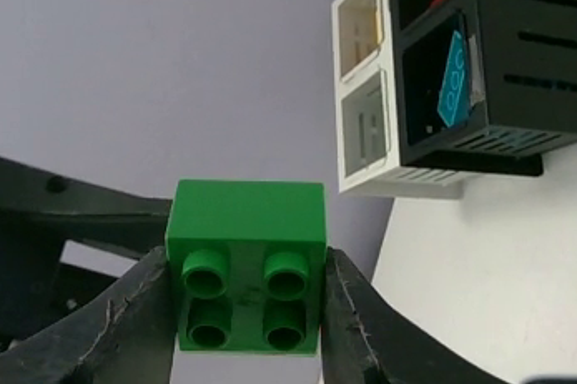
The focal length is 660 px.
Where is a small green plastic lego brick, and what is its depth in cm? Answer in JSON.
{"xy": [246, 270], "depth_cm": 13.4}
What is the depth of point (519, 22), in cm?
41.9
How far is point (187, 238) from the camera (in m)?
0.129
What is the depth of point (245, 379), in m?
0.875
